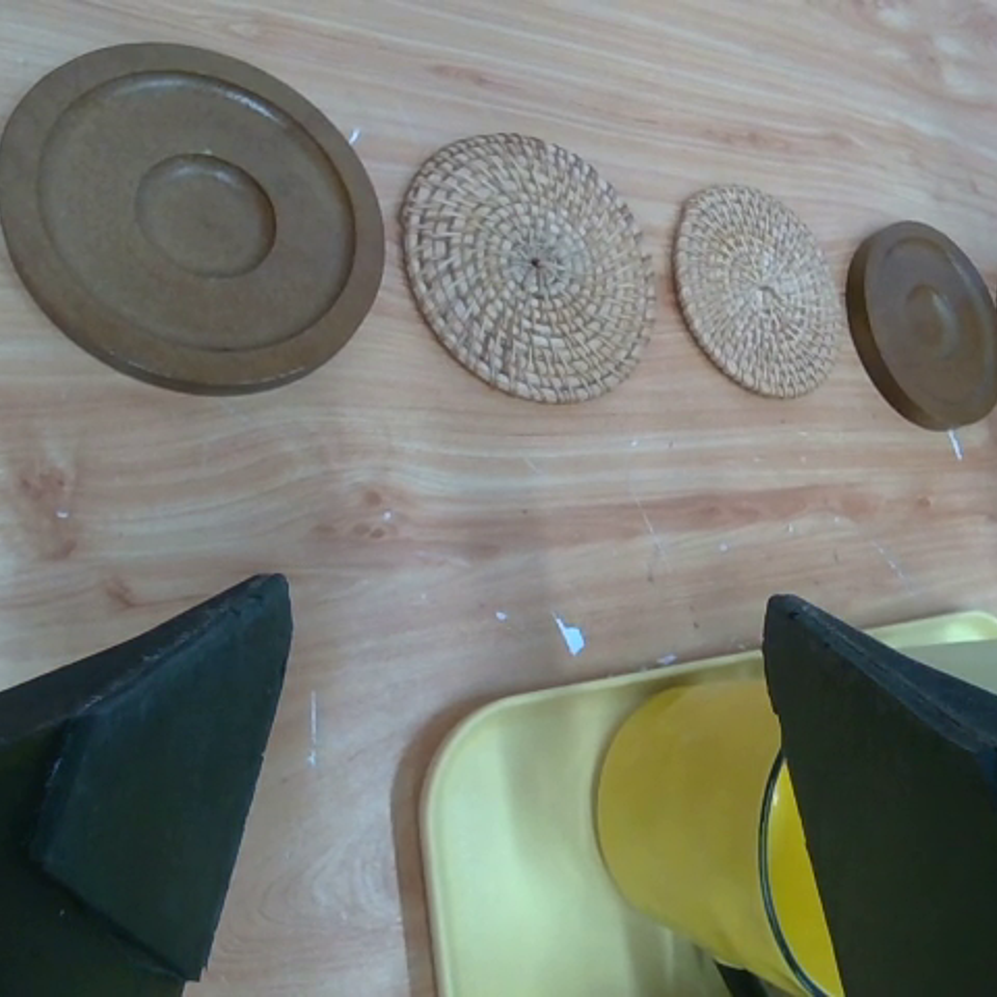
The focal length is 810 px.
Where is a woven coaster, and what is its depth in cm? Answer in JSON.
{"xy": [530, 275], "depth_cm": 30.0}
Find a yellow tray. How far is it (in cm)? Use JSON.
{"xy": [530, 919], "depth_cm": 25.6}
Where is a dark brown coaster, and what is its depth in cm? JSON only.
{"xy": [190, 212], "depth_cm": 24.3}
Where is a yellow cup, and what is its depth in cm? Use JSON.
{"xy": [703, 842], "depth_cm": 22.2}
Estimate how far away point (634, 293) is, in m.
0.322
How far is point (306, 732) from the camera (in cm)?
23.7
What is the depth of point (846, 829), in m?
0.109
